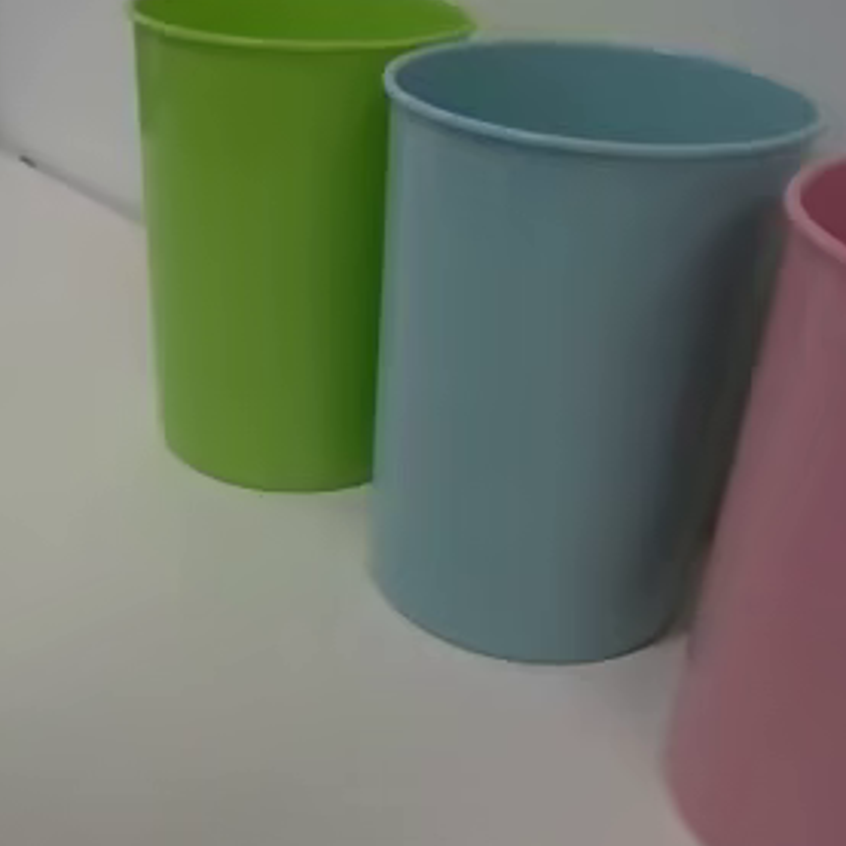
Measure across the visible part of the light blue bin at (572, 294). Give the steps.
Real span ≈ 26.3 cm
Edges: (585, 659), (603, 46)
Apparent span = √((603 - 585)² + (659 - 46)²) = 613 px
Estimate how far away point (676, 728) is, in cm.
45.8
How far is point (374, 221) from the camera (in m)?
0.55
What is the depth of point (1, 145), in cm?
108.4
